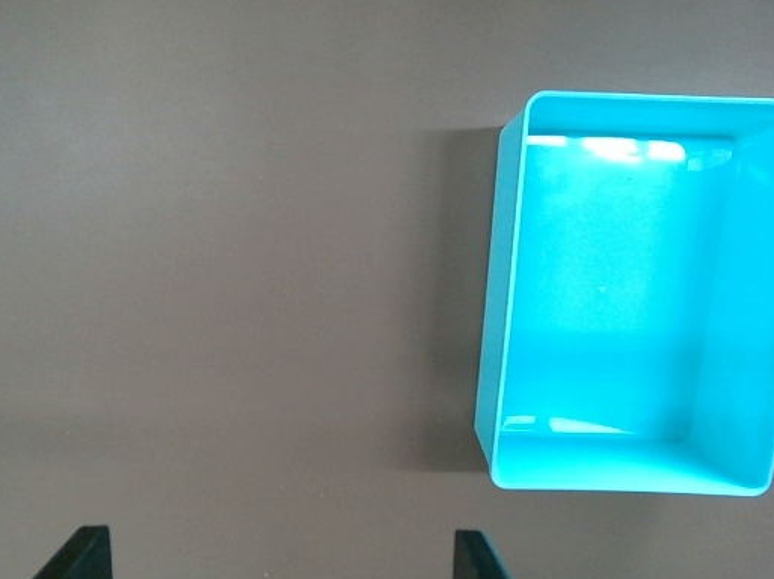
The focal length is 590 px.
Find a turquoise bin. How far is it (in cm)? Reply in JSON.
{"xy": [646, 276], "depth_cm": 55.9}
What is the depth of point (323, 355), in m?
0.579
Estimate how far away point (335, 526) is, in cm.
61.5
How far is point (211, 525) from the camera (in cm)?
61.5
